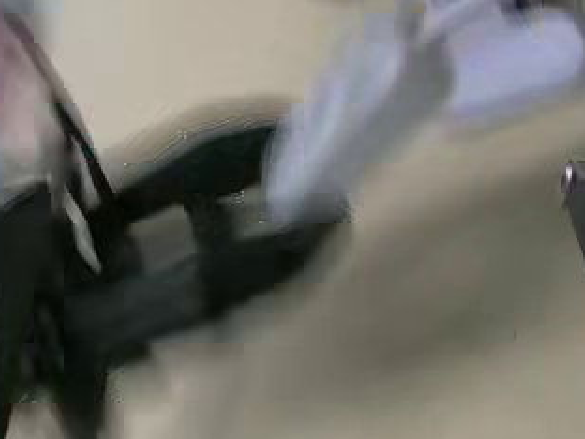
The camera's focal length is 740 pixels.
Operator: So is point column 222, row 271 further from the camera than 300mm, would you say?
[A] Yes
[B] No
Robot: [B]
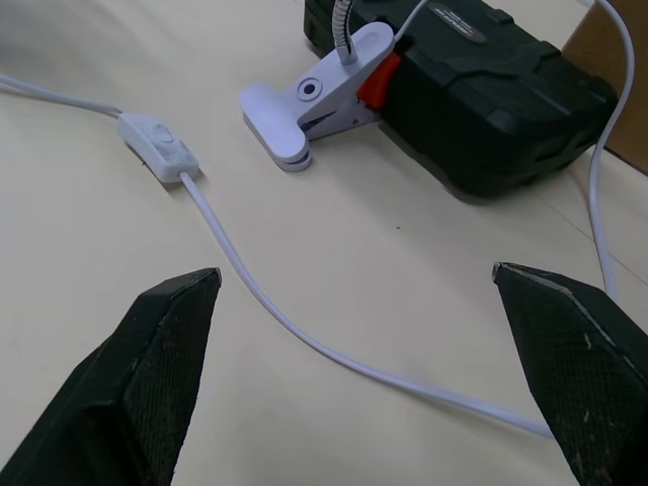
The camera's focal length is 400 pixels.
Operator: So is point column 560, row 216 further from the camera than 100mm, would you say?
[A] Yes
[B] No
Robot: [A]
